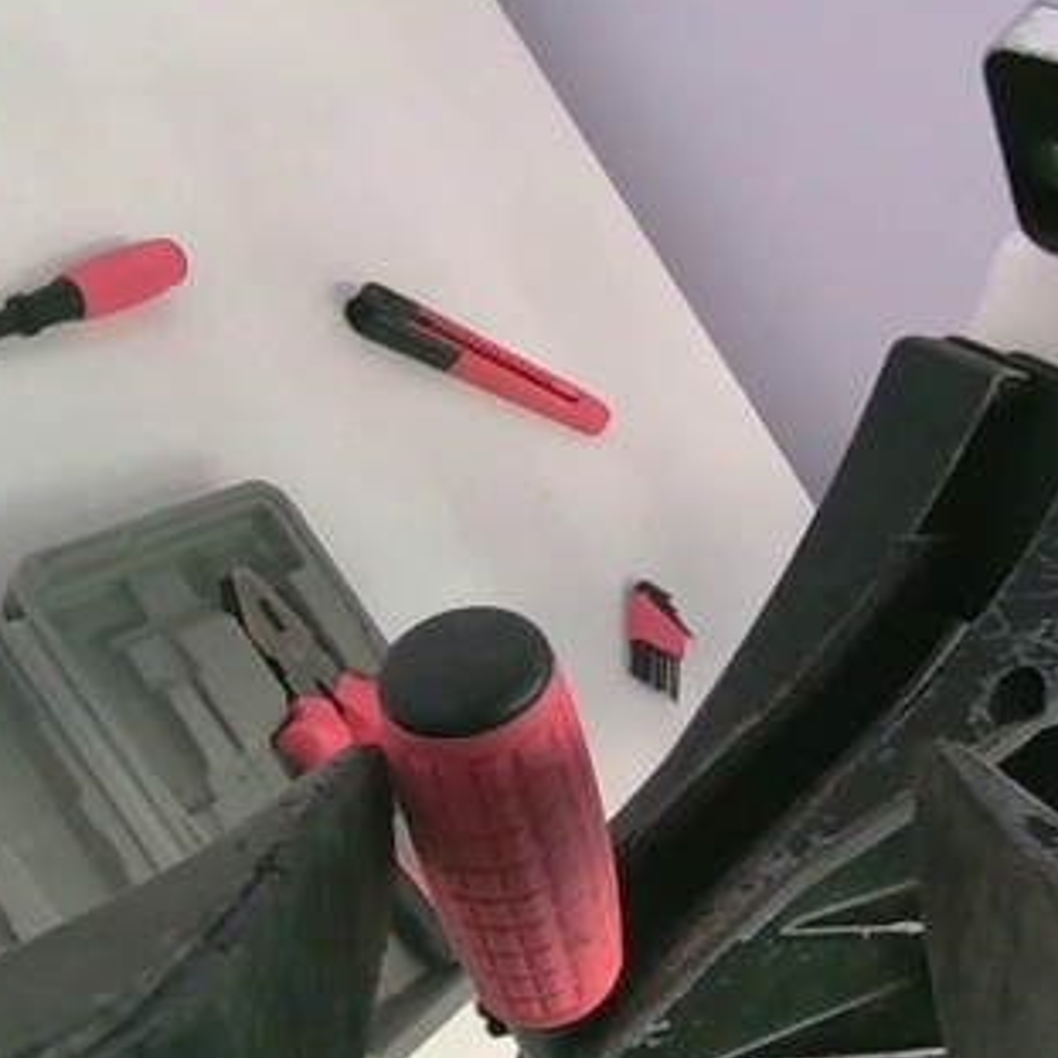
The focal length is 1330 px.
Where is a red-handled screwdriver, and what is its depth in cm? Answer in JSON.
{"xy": [481, 733], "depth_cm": 13.1}
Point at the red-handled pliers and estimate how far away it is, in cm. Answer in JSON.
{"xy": [331, 716], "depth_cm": 47.0}
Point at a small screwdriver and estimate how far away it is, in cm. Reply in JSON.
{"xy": [134, 273], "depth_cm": 51.1}
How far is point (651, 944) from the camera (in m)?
0.177
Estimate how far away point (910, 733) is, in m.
0.184
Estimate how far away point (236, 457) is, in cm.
52.9
